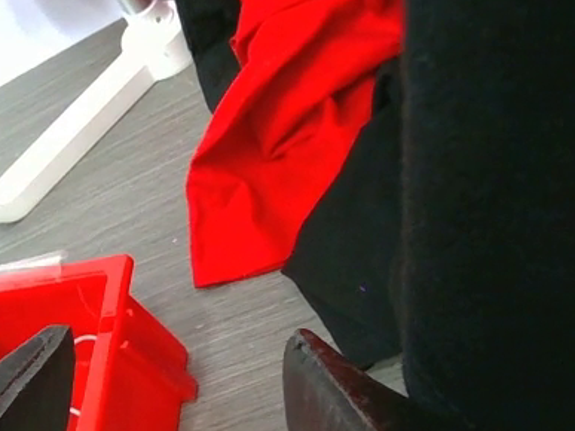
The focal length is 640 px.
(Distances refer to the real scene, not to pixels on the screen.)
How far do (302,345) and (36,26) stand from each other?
0.522 m

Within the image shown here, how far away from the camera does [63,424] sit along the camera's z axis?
0.127m

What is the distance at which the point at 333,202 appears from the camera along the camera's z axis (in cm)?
30.9

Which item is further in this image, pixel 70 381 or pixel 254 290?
pixel 254 290

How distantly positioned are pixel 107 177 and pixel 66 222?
0.042 meters

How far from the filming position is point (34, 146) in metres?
0.452

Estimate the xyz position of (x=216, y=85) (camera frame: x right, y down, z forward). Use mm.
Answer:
(-50, -88, 441)

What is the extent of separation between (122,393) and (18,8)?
1.383 ft

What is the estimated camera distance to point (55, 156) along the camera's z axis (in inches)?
17.33

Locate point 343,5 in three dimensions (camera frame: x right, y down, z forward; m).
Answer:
(0.027, -0.107, 0.346)

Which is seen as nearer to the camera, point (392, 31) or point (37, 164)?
point (392, 31)

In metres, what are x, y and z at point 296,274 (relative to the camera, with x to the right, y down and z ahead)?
(0.003, 0.029, 0.315)

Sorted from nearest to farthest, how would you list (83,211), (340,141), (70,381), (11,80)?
(70,381), (340,141), (83,211), (11,80)

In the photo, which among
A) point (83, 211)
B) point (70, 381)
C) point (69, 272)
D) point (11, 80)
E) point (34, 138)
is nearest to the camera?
point (70, 381)

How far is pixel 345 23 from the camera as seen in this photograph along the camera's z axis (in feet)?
1.147

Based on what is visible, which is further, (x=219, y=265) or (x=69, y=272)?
(x=219, y=265)

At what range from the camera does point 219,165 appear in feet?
1.147

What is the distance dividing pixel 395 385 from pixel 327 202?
88mm

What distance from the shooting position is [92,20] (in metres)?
0.563

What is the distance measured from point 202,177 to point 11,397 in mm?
257

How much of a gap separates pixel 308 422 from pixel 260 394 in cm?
18.6

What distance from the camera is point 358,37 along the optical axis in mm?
346

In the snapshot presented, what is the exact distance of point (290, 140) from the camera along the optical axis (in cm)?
36.4
